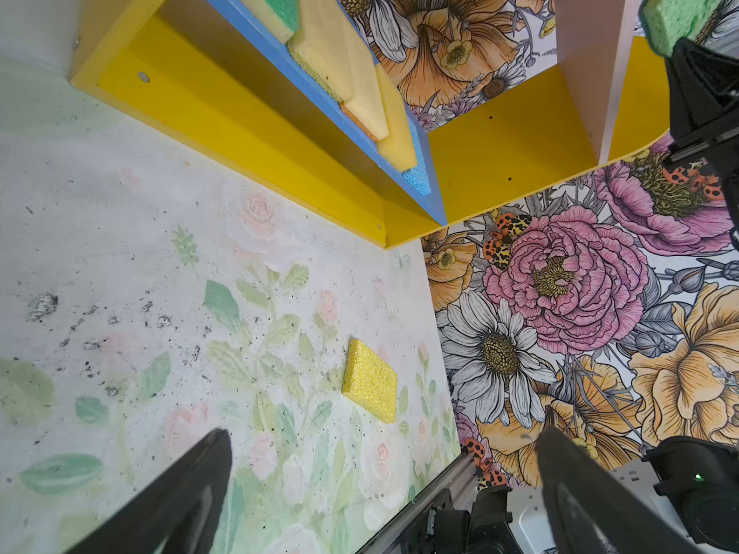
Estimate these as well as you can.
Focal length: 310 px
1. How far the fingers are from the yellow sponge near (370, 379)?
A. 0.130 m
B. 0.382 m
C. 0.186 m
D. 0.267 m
B. 0.382 m
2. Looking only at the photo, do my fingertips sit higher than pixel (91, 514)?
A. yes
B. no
A. yes
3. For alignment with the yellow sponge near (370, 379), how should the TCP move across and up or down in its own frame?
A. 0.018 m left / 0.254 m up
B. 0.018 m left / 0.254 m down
B. 0.018 m left / 0.254 m down
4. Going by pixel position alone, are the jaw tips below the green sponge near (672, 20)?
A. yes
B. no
A. yes
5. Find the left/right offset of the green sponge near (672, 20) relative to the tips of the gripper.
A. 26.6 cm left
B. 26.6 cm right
B. 26.6 cm right
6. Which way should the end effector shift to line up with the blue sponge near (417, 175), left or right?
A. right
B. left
A. right
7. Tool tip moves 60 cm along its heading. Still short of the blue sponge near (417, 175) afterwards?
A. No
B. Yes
A. No
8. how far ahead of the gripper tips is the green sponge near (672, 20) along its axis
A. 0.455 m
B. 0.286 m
B. 0.286 m
